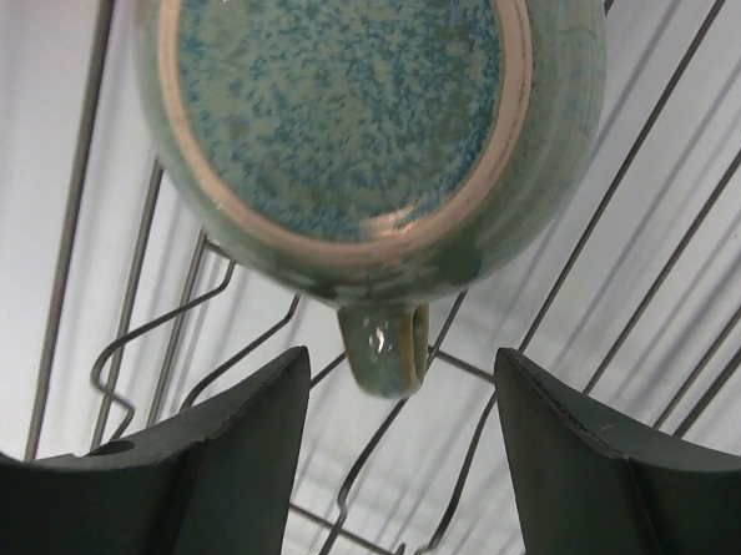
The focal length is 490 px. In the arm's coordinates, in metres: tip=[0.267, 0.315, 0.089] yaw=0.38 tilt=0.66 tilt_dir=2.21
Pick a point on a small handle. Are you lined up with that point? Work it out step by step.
Small handle: at (389, 358)
Going straight down, the gripper lands at: (400, 357)
Gap right in the image ≈ 0.002 m
Gap up in the image ≈ 0.008 m
Image right, in the arm's axes = (cos(yaw), sin(yaw)) = (cos(0.38), sin(0.38)) = (0.929, 0.371)
Image up, in the arm's axes = (-sin(yaw), cos(yaw)) = (-0.371, 0.929)
Move = gap right · image right + gap up · image up = 0.002 · (0.929, 0.371) + 0.008 · (-0.371, 0.929) = (-0.001, 0.008) m
Goal = tip + move = (0.267, 0.315) + (-0.001, 0.008) = (0.266, 0.323) m
Distance to move = √((-0.001)² + 0.008²) = 0.008 m
Lined up (within 0.02 m)? 0.008 < 0.02, so yes
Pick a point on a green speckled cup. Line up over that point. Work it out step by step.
Green speckled cup: at (372, 150)
Going straight down, the gripper lands at: (400, 357)
Gap right in the image ≈ 0.004 m
Gap up in the image ≈ 0.059 m
Image right, in the arm's axes = (cos(yaw), sin(yaw)) = (cos(0.38), sin(0.38)) = (0.929, 0.371)
Image up, in the arm's axes = (-sin(yaw), cos(yaw)) = (-0.371, 0.929)
Move = gap right · image right + gap up · image up = 0.004 · (0.929, 0.371) + 0.059 · (-0.371, 0.929) = (-0.018, 0.056) m
Goal = tip + move = (0.267, 0.315) + (-0.018, 0.056) = (0.249, 0.371) m
Distance to move = √((-0.018)² + 0.056²) = 0.059 m
Lined up before moving (within 0.02 m)? 0.059 ≥ 0.02, so no
